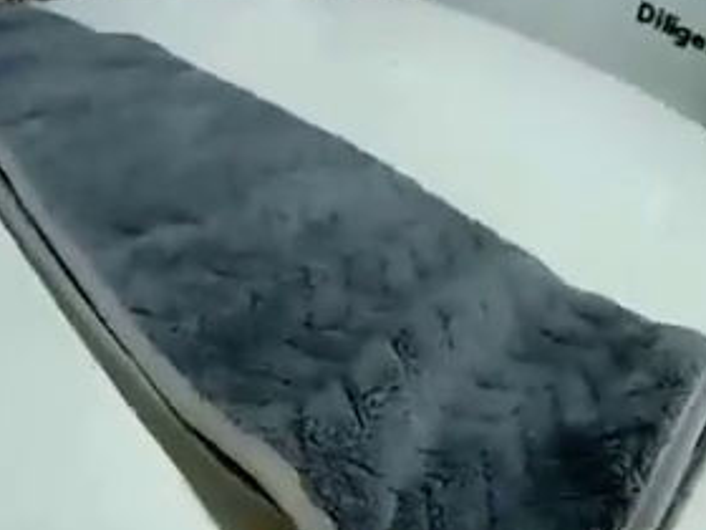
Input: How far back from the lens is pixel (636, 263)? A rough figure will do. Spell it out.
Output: eleven inches
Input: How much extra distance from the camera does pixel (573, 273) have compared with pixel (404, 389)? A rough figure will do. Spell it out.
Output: four inches
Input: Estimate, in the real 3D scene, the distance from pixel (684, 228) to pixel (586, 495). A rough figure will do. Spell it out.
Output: twelve inches
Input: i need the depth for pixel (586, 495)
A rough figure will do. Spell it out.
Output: five inches
